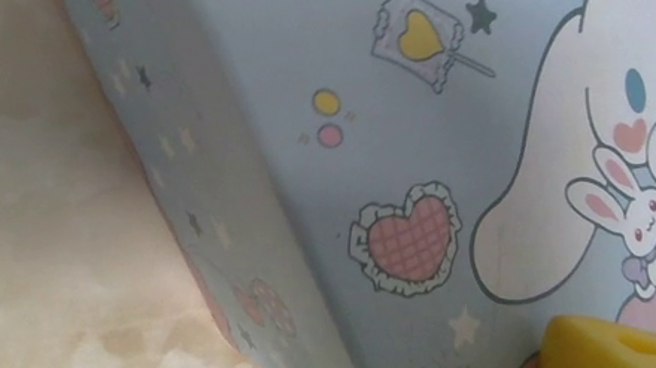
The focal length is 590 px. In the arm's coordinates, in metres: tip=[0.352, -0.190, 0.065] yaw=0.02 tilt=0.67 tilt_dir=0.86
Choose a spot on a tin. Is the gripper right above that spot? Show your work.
Tin: pixel (371, 36)
Where the gripper would land: (141, 277)
Error right in the picture ≈ 0.008 m
Error up in the picture ≈ 0.046 m
Picture right, in the arm's axes = (cos(yaw), sin(yaw)) = (cos(0.02), sin(0.02)) = (1.000, 0.020)
Picture up, in the arm's axes = (-sin(yaw), cos(yaw)) = (-0.020, 1.000)
Move = error right * picture right + error up * picture up = 0.008 * (1.000, 0.020) + 0.046 * (-0.020, 1.000) = (0.007, 0.046) m
Target = tip + move = (0.352, -0.190) + (0.007, 0.046) = (0.359, -0.144) m
Distance to move = sqrt(0.007^2 + 0.046^2) = 0.047 m
Lined up (within 0.02 m)? 0.047 >= 0.02, so no
